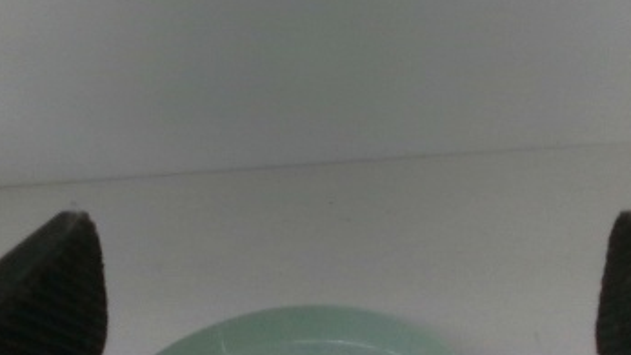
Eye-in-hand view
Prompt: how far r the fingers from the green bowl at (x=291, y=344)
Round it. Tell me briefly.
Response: approx 34 cm

